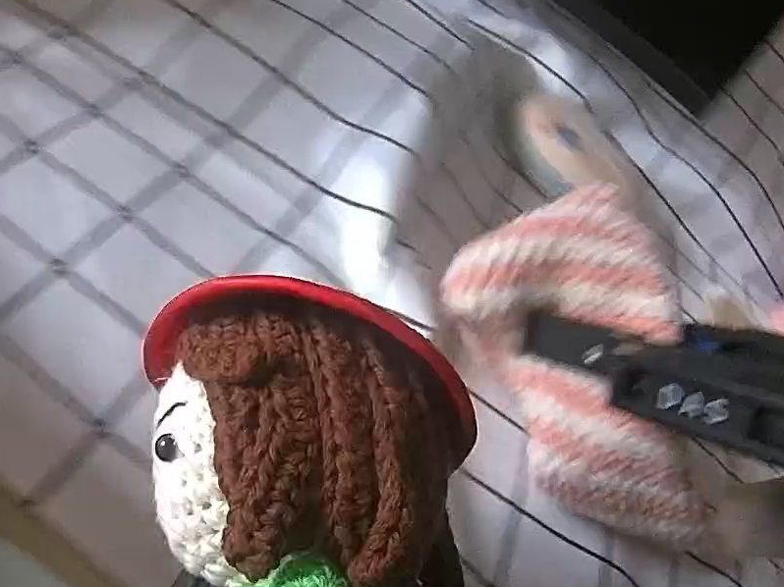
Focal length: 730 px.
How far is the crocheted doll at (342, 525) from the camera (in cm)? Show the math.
Physical size ≈ 4.4 cm
Endpoints: (167, 540), (446, 517)
Size in pixels = √((446 − 167)² + (540 − 517)²) = 280 px
Distance = focal length × physical size / size in pixels = 730 × 4.4 / 280 = 11.5 cm
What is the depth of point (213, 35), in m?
0.293
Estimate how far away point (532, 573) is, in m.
0.230
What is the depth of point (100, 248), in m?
0.220
